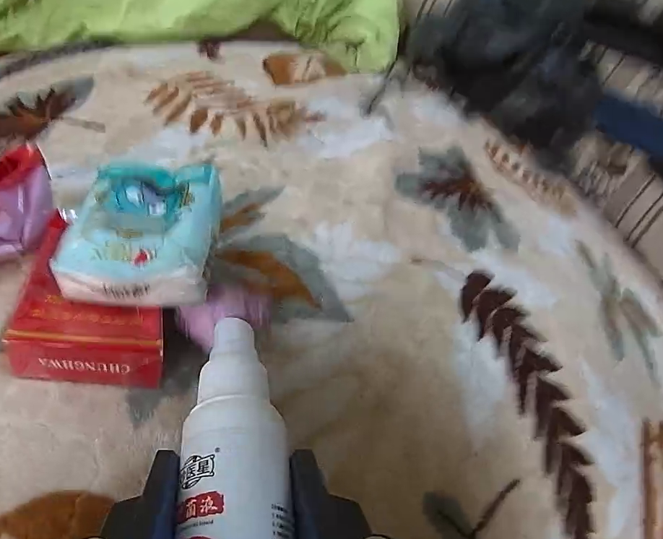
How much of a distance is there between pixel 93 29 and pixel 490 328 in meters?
0.481

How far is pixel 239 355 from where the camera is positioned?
0.124 metres

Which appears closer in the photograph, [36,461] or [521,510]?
[36,461]

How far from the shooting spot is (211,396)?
0.111 meters

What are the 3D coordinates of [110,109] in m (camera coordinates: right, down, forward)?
(-0.155, -0.126, 0.286)

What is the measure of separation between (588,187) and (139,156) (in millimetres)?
573

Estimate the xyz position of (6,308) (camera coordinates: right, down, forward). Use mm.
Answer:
(-128, 11, 142)

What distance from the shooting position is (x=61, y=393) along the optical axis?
5.08 inches

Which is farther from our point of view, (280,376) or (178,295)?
(280,376)

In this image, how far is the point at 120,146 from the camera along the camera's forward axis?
252 mm

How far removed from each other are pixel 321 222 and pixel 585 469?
0.201 metres

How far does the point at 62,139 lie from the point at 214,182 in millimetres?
139

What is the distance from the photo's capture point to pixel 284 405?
160mm

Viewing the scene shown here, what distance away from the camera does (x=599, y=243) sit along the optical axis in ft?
1.477

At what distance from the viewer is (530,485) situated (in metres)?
0.170

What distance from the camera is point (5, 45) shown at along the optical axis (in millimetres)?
325

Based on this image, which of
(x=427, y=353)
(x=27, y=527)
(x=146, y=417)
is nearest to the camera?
(x=27, y=527)

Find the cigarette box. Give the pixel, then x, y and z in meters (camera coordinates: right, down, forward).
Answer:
(82, 337), at (-0.081, 0.021, 0.128)
